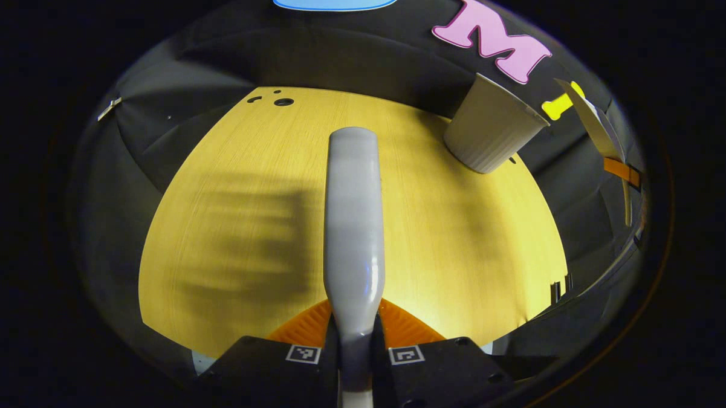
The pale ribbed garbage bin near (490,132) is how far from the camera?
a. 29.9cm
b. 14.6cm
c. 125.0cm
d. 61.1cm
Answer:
a. 29.9cm
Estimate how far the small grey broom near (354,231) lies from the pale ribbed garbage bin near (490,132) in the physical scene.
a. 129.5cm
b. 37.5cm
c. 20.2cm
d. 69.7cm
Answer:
b. 37.5cm
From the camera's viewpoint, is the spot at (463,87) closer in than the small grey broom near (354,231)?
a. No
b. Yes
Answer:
a. No
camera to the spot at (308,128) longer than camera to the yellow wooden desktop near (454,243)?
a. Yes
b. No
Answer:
a. Yes
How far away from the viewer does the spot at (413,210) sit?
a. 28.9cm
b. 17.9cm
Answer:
a. 28.9cm
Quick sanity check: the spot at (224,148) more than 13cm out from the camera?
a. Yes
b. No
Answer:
a. Yes
